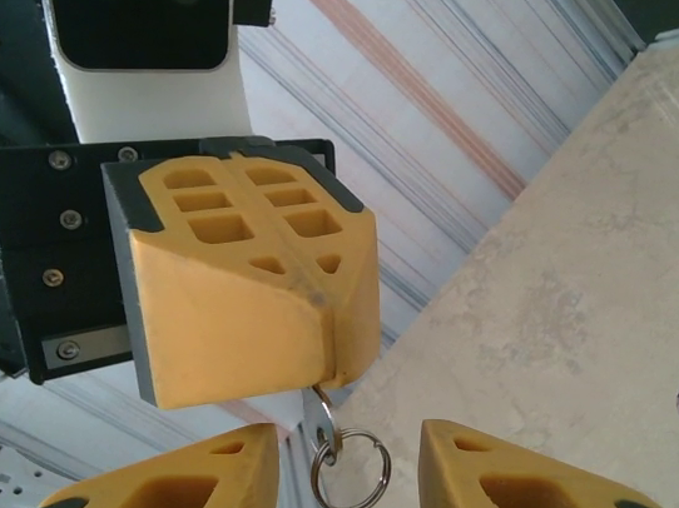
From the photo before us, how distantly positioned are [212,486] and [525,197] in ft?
2.182

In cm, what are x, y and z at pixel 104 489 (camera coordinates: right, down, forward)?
(-3.2, 3.2, 6.7)

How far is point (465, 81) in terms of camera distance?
69.3cm

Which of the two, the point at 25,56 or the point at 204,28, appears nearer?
the point at 204,28

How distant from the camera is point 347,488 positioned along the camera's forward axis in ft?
1.878

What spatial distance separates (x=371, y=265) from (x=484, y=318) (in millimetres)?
508

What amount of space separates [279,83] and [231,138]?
1.793ft

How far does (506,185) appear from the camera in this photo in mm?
745

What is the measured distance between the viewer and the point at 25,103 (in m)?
0.180

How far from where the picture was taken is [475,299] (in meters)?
0.609

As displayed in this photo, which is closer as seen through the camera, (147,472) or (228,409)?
(147,472)

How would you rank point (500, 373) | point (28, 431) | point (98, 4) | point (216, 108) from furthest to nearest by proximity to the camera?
point (28, 431)
point (500, 373)
point (216, 108)
point (98, 4)

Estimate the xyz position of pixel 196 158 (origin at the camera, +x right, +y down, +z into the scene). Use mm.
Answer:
(-35, -23, 121)

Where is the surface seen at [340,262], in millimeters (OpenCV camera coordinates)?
(0, 2, 92)

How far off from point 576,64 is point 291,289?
2.547ft

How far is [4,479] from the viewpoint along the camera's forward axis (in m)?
0.379

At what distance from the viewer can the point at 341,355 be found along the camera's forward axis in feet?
0.266

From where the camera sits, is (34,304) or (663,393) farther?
(663,393)

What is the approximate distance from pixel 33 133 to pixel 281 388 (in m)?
0.159

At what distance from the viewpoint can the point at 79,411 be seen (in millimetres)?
686

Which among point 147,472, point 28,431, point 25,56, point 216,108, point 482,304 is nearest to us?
point 147,472

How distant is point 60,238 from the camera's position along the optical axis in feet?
0.419

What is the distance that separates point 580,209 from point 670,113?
0.461 ft
